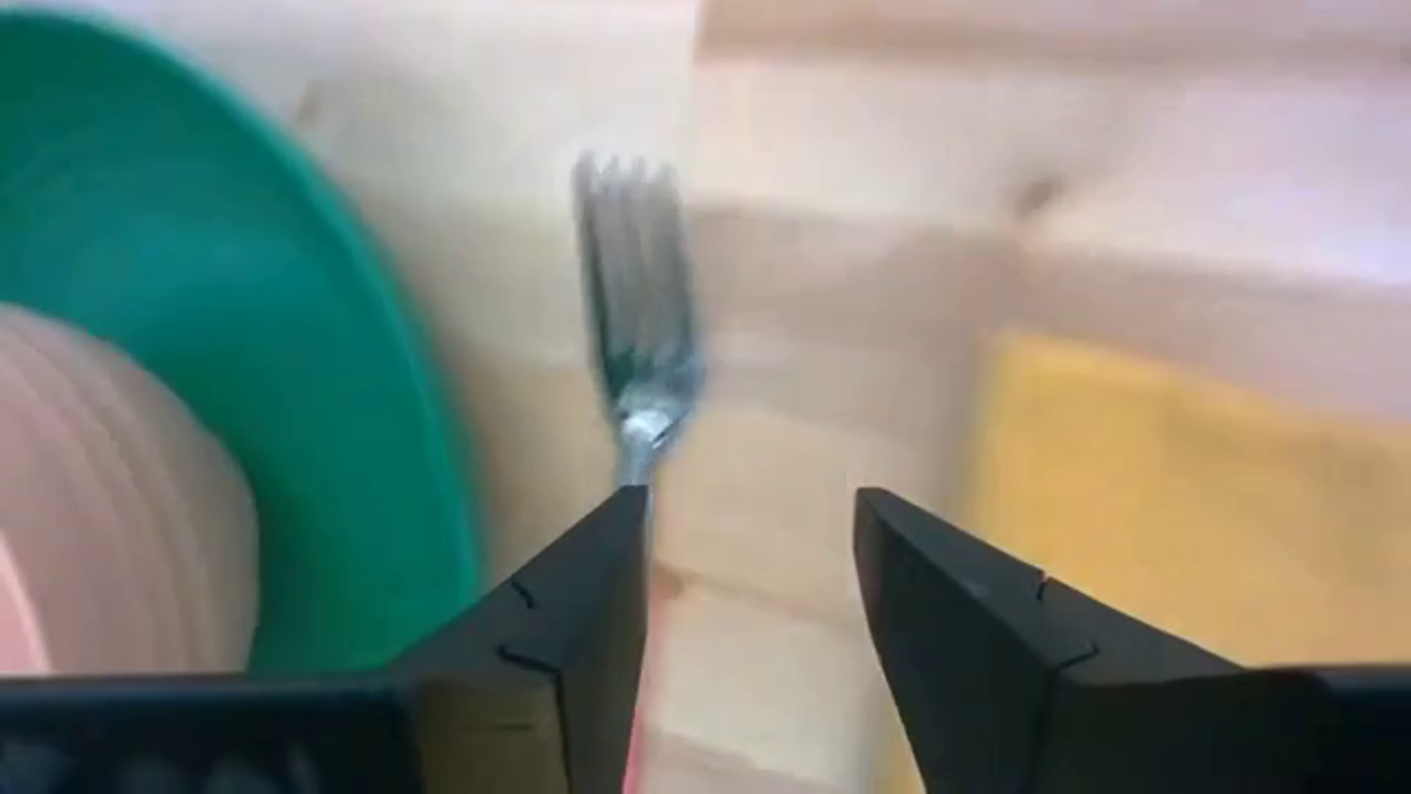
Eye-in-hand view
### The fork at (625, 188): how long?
Maybe 70mm.

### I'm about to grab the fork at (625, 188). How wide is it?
25mm

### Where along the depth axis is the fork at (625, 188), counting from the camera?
Depth: 165mm.

